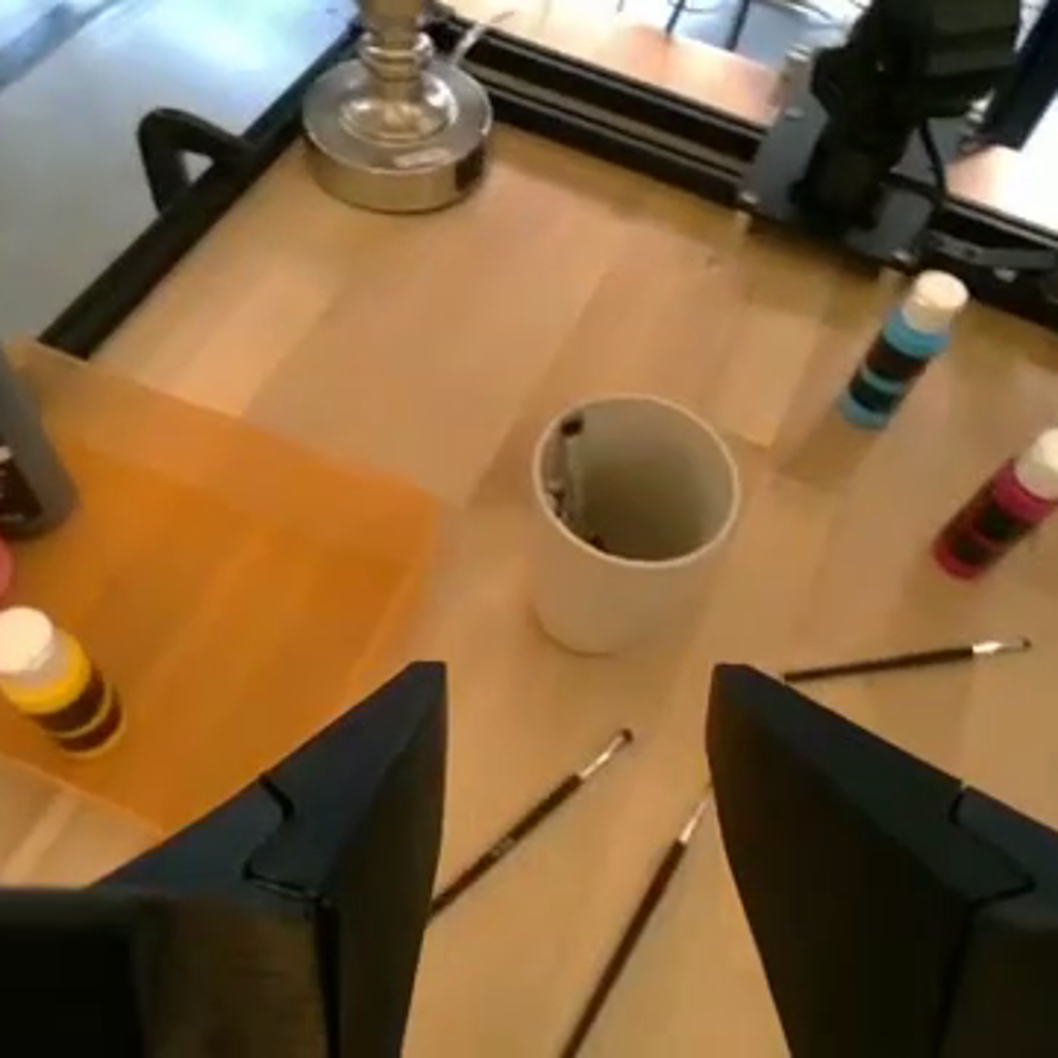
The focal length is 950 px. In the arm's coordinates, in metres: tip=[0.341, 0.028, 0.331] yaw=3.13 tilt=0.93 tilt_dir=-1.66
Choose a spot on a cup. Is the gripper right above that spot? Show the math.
Cup: at (633, 521)
Where the gripper would land: (427, 1031)
Error right in the picture ≈ 0.088 m
Error up in the picture ≈ 0.217 m
Picture right, in the arm's axes = (cos(yaw), sin(yaw)) = (cos(3.13), sin(3.13)) = (-1.000, 0.012)
Picture up, in the arm's axes = (-sin(yaw), cos(yaw)) = (-0.012, -1.000)
Move = error right · picture right + error up · picture up = 0.088 · (-1.000, 0.012) + 0.217 · (-0.012, -1.000) = (-0.091, -0.216) m
Goal = tip + move = (0.341, 0.028) + (-0.091, -0.216) = (0.250, -0.188) m
Distance to move = √((-0.091)² + (-0.216)²) = 0.234 m
Lined up (within 0.02 m)? 0.234 ≥ 0.02, so no
